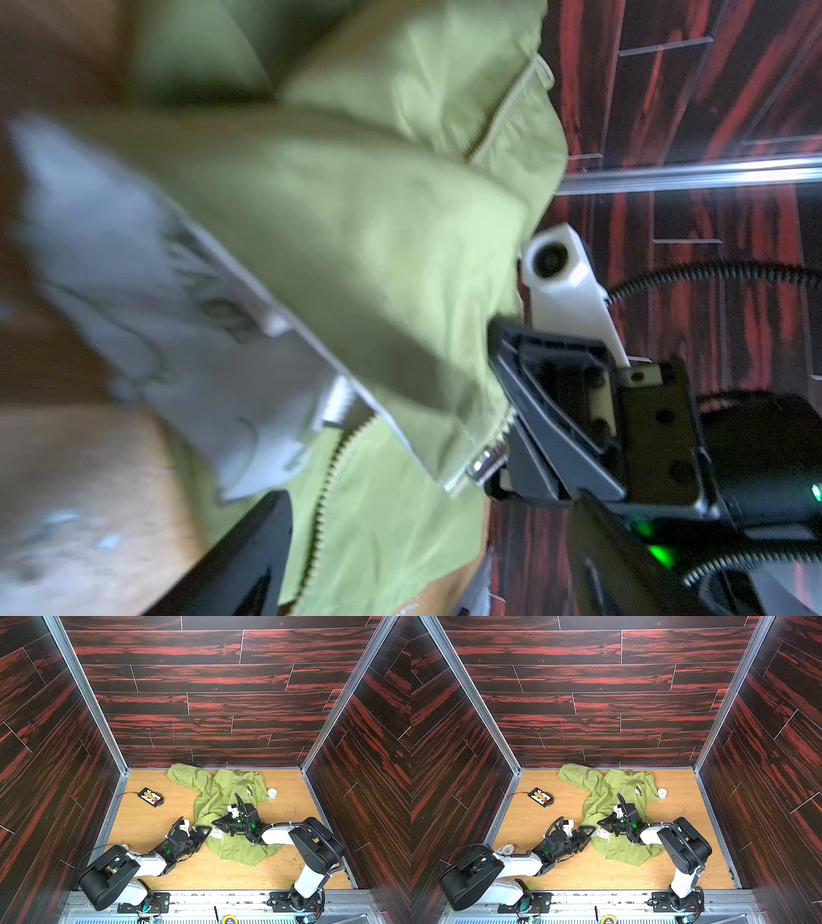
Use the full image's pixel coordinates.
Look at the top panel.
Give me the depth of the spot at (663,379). 0.157 meters.
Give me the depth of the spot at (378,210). 0.079 meters.
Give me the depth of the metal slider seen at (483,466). 0.120 meters.
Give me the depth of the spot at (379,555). 0.215 meters.
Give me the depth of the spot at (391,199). 0.081 meters.
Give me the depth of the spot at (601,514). 0.080 meters.
